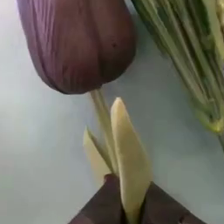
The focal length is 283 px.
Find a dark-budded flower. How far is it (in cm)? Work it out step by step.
Location: (76, 33)
Endpoints: (25, 36), (136, 36)
Size in the image = 136 - 25 = 111 px
Physical size ~ 3.3 cm
Distance from the camera = focal length * physical size / size in the image = 283 * 3.3 / 111 = 8.4 cm
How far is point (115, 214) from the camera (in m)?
0.072
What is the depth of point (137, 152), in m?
0.086
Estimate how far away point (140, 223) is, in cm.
8.2
